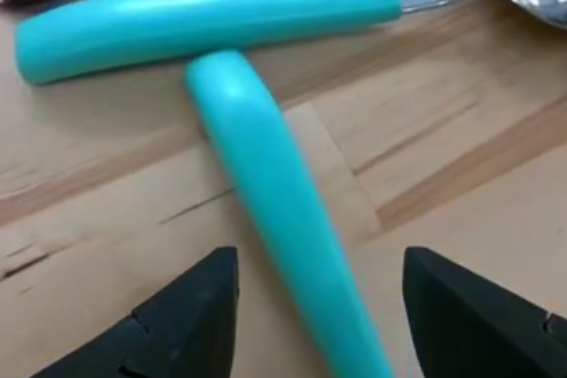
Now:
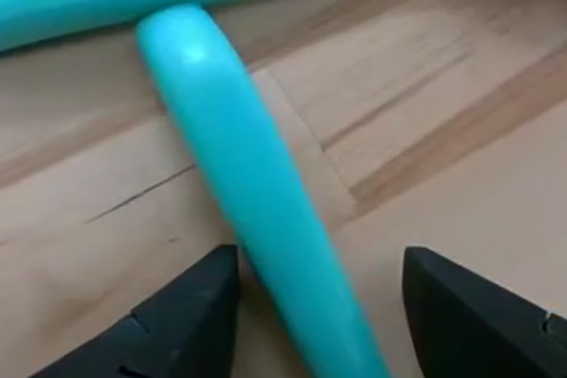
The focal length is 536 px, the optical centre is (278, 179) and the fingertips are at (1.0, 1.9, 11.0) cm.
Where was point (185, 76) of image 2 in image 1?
[224, 110]
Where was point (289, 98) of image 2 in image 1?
[328, 129]
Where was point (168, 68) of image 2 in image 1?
[210, 103]
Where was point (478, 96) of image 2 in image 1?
[486, 138]
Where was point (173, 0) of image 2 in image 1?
[226, 42]
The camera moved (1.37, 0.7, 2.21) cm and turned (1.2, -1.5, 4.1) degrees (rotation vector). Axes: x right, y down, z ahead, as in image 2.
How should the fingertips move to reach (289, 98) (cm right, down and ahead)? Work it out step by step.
Same point in image 1: (328, 129)
Lens distortion: small
With the camera's turn undone = (328, 129) rotated by (-1.2, 1.5, -4.1) degrees = (339, 136)
Shift in x = 339 - 289 = 50 px
Pixels from centre = 339 - 278 = 61 px
Depth = (focal length × move right - pixels from centre × move ahead) / shift = (536 × 1.37 - 61 × 2.21) / 50 = (734.32 - 134.81) / 50 = 599.51 / 50 = 12.0 cm
Right of the camera = (x - centre x) × depth / focal length = (289 - 278) × 12.0 / 536 = 0.2 cm
Down from the camera = (y - centre y) × depth / focal length = (98 - 179) × 12.0 / 536 = -1.8 cm
Offset = (right, down, depth) - fingertips = (0.2, -1.8, 12.0) - (1.0, 1.9, 11.0) = (-0.8, -3.7, 1.0) cm
Would closing now pinch that exact spot? no
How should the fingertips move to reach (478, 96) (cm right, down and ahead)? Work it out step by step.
Same point in image 1: (486, 138)
Lens distortion: small
With the camera's turn undone = (486, 138) rotated by (-1.2, 1.5, -4.1) degrees = (499, 134)
Shift in y = 134 - 96 = 38 px
Pixels from centre = 134 - 179 = -45 px
Depth = (focal length × move down - pixels from centre × move ahead) / shift = (536 × 0.7 - (-45) × 2.21) / 38 = (375.2 - (-99.45)) / 38 = 474.65 / 38 = 12.5 cm
Right of the camera = (x - centre x) × depth / focal length = (478 - 278) × 12.5 / 536 = 4.7 cm
Down from the camera = (y - centre y) × depth / focal length = (96 - 179) × 12.5 / 536 = -1.9 cm
Offset = (right, down, depth) - fingertips = (4.7, -1.9, 12.5) - (1.0, 1.9, 11.0) = (3.7, -3.8, 1.5) cm
Would closing now pinch that exact spot? no
